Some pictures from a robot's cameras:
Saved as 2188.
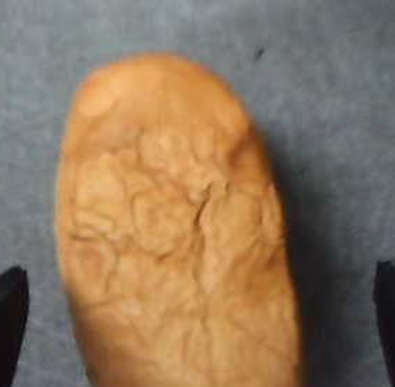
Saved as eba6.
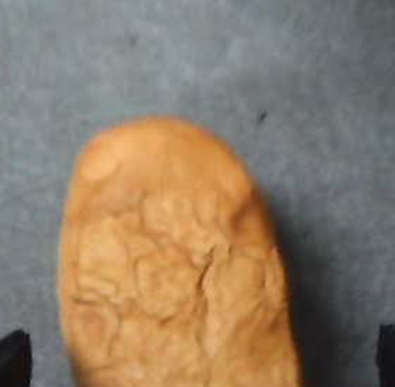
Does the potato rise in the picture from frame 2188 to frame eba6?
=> No
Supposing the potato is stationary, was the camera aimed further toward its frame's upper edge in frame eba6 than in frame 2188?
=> Yes
